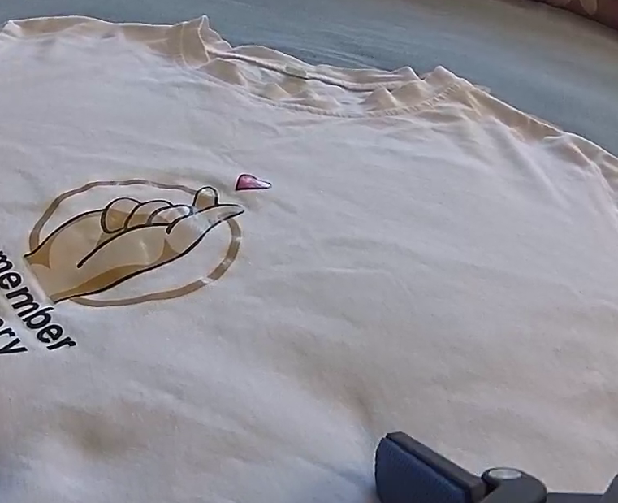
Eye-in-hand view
How much distance separates the camera from pixel (278, 241)?
22.6 cm.
Compute the depth of pixel (329, 238) in camera coordinates.
23.0 cm.
Could you tell me how far apart pixel (113, 221) and pixel (243, 214) really are?
5.1 cm.
Give the depth of pixel (113, 221) relative to the camera.
22.3 cm.
How far does pixel (386, 380) lie from the point of view of this shot?
17.7 cm.
which is deeper pixel (561, 346) or pixel (173, 214)
Pixel (173, 214).
